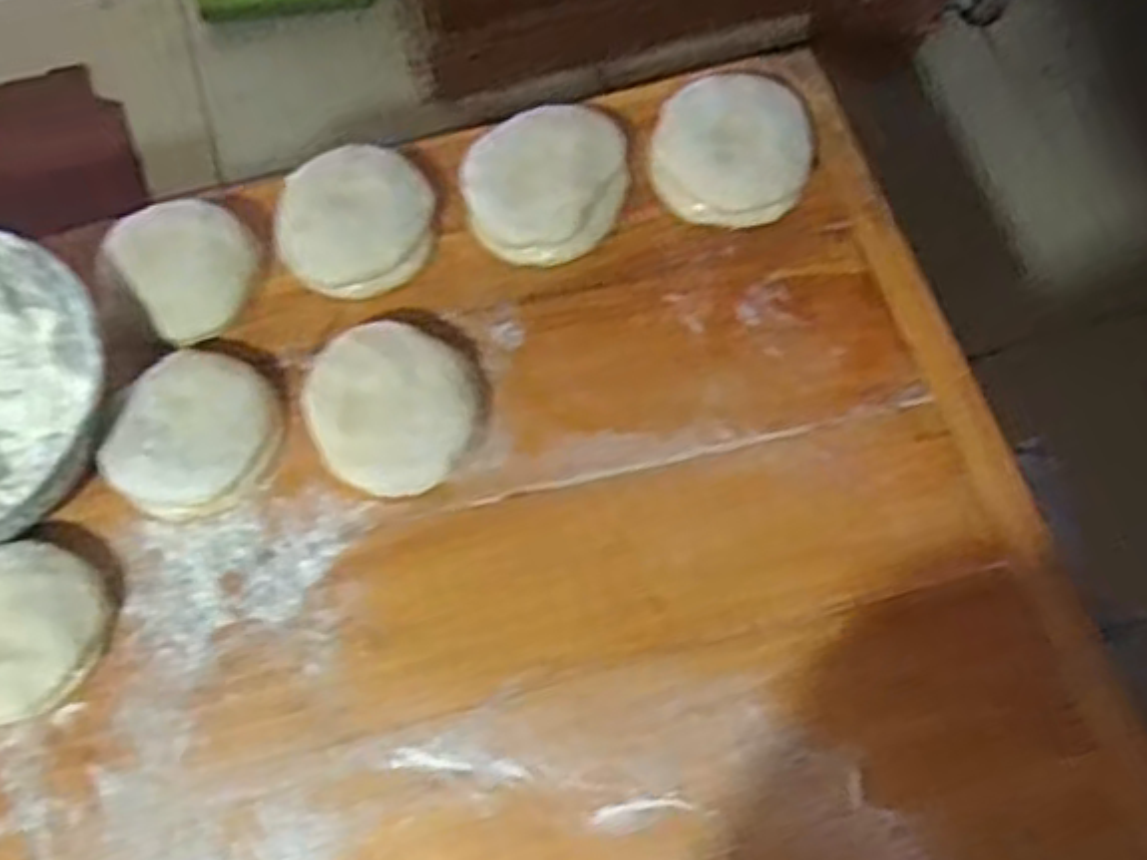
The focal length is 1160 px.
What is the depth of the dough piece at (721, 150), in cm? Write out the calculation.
Endpoints: (647, 150), (815, 149)
Actual span ≈ 10.3 cm
Span in pixels = √((815 - 647)² + (150 - 149)²) = 168 px
Depth = focal length × actual span / span in pixels = 1160 × 10.3 / 168 = 71.1 cm
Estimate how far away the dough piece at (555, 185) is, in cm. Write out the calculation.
Endpoints: (458, 183), (630, 183)
Actual span ≈ 10.3 cm
Span in pixels = 630 - 458 = 172 px
Depth = focal length × actual span / span in pixels = 1160 × 10.3 / 172 = 69.5 cm
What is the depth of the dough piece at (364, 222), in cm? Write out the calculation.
Endpoints: (272, 221), (435, 221)
Actual span ≈ 9.8 cm
Span in pixels = 435 - 272 = 163 px
Depth = focal length × actual span / span in pixels = 1160 × 9.8 / 163 = 69.7 cm
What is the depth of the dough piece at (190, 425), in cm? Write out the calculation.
Endpoints: (105, 434), (282, 434)
Actual span ≈ 9.8 cm
Span in pixels = 282 - 105 = 177 px
Depth = focal length × actual span / span in pixels = 1160 × 9.8 / 177 = 64.2 cm
